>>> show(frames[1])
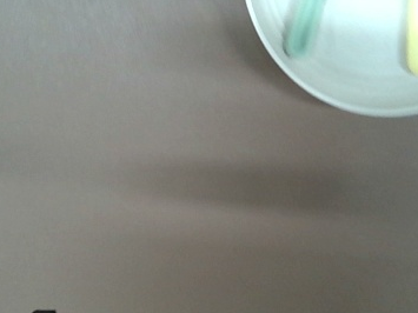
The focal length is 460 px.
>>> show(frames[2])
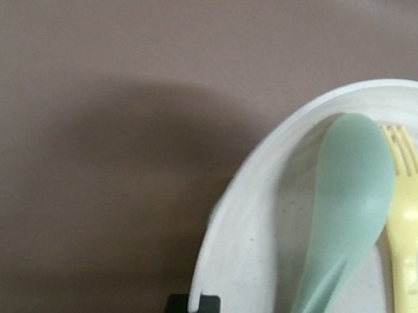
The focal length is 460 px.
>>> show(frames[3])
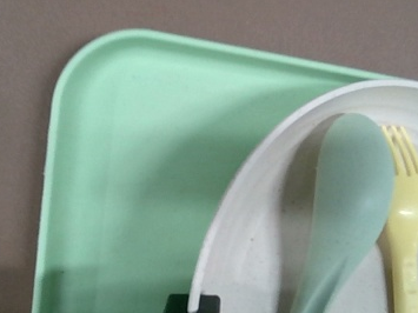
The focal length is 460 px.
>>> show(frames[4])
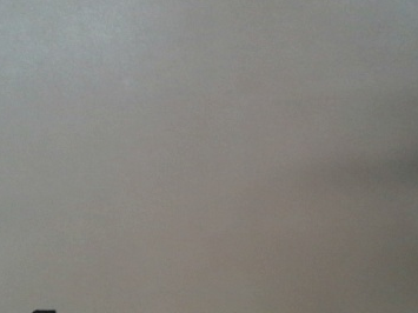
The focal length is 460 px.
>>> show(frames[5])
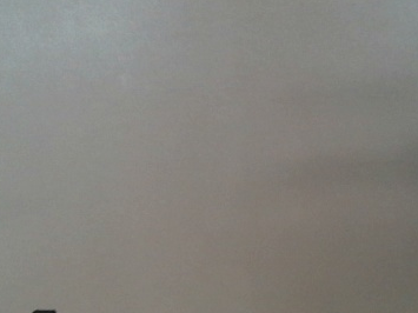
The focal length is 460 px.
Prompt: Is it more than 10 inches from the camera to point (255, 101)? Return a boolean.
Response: true

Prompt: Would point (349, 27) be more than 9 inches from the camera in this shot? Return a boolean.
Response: true

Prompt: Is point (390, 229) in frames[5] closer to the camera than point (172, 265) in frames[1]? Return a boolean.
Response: false

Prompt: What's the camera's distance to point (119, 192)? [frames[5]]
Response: 24.3 inches

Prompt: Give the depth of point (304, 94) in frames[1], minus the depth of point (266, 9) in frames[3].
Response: 4.7 inches

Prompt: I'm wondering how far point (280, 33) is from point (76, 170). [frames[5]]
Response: 12.5 inches

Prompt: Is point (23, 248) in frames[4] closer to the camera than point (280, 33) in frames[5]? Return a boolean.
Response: false

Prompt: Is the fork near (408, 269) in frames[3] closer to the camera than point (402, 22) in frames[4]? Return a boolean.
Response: true

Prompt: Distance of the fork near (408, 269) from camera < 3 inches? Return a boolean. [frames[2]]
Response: false

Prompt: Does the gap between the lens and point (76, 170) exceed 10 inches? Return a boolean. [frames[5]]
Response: true

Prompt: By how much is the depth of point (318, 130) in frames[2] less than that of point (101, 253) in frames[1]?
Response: 6.9 inches

